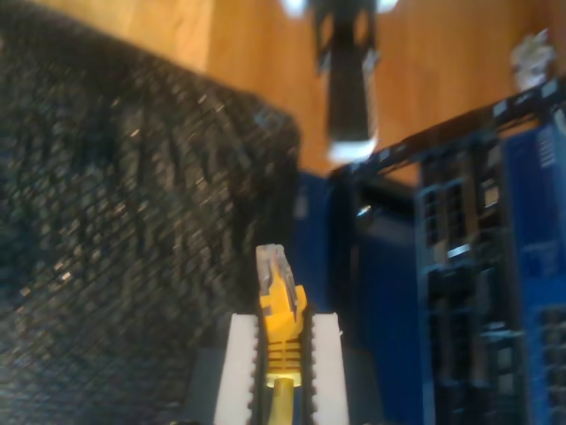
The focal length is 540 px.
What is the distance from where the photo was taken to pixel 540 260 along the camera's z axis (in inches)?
15.74

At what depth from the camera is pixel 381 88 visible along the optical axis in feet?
6.680

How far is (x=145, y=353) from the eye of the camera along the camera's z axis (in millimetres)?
411

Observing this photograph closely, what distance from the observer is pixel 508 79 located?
265.5cm

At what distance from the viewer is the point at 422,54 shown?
2.244m

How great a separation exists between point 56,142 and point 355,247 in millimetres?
320

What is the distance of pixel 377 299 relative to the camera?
0.583m

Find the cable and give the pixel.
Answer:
(282,329)

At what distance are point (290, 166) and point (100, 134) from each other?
7.54 inches

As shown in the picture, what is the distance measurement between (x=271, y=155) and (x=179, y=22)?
0.205 m

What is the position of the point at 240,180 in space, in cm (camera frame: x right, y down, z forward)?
(-4.5, -2.8, 48.9)

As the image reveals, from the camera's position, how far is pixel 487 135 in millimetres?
461

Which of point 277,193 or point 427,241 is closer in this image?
point 427,241

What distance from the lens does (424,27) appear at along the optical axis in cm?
230.3

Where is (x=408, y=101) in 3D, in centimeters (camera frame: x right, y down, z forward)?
(46.4, -42.8, 211.8)

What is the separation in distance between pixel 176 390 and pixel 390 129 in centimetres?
171.9

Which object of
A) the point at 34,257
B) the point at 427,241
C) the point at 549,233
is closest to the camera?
the point at 34,257

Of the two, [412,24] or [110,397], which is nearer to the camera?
[110,397]
